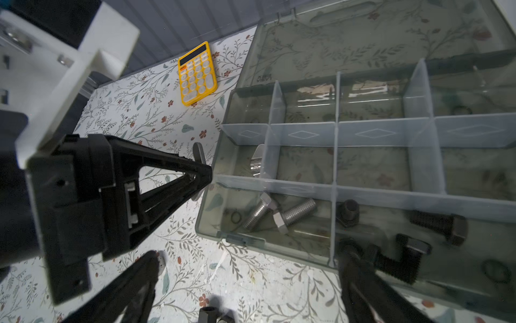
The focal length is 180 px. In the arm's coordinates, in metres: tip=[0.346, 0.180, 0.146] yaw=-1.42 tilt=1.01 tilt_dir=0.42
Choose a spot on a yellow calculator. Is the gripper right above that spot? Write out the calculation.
Yellow calculator: pixel (197, 80)
Going straight down, the gripper lands at: (283, 259)
Offset right in the picture ~ -0.157 m
Offset up in the picture ~ 0.315 m
Picture right, in the arm's axes = (cos(yaw), sin(yaw)) = (cos(-1.42), sin(-1.42)) = (0.150, -0.989)
Picture up, in the arm's axes = (-sin(yaw), cos(yaw)) = (0.989, 0.150)
Move = offset right * picture right + offset up * picture up = -0.157 * (0.150, -0.989) + 0.315 * (0.989, 0.150) = (0.288, 0.203) m
Goal = tip + move = (0.346, 0.180) + (0.288, 0.203) = (0.634, 0.383) m
Distance to move = sqrt(0.288**2 + 0.203**2) = 0.352 m
Lined up (within 0.02 m)? 0.352 >= 0.02, so no
